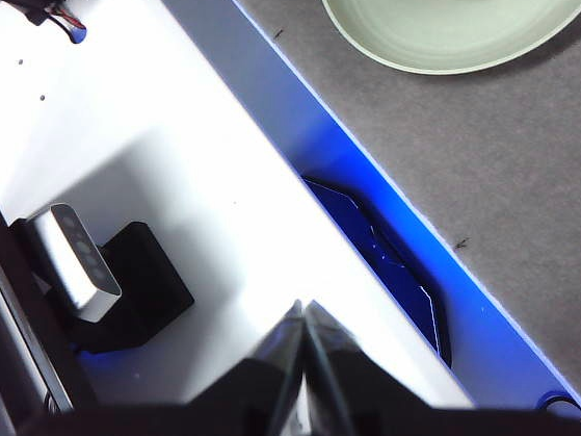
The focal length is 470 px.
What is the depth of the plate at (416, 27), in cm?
31.0
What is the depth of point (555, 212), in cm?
30.4
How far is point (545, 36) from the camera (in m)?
0.300
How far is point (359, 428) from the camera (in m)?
0.071
